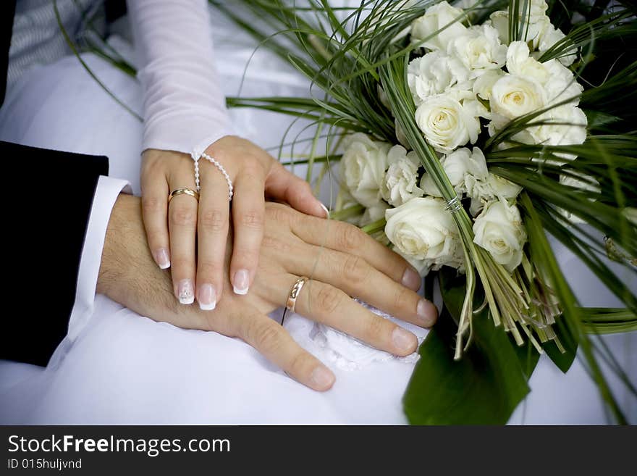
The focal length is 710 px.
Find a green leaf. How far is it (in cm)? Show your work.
Position in the image: (469, 374)
Edge pixels: (460, 424), (463, 279)
Span in the image = √((463 - 460)² + (424 - 279)²) = 145 px
Physical span ≈ 7.8 cm
Depth = focal length · physical span / span in the image = 710 · 7.8 / 145 = 38.2 cm
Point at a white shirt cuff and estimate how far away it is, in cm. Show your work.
Position in the image: (94, 251)
Edge pixels: (71, 341), (111, 177)
Span in the image = √((111 - 71)² + (341 - 177)²) = 169 px
Physical span ≈ 10.1 cm
Depth = focal length · physical span / span in the image = 710 · 10.1 / 169 = 42.4 cm
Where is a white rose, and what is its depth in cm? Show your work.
Position in the image: (424, 232)
Edge pixels: (389, 209), (460, 257)
Span in the image = √((460 - 389)² + (257 - 209)²) = 86 px
Physical span ≈ 4.8 cm
Depth = focal length · physical span / span in the image = 710 · 4.8 / 86 = 39.6 cm
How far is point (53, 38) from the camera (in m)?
0.588
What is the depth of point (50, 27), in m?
0.577
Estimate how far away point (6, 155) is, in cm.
42.8
